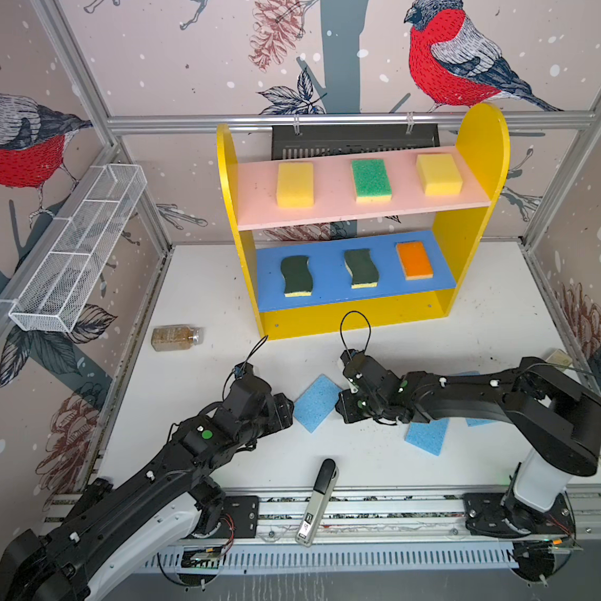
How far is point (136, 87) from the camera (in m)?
0.898
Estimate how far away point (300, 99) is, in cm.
93.5
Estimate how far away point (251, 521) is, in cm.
73.6
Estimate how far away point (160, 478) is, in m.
0.515
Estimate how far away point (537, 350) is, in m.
0.977
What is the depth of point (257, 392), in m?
0.637
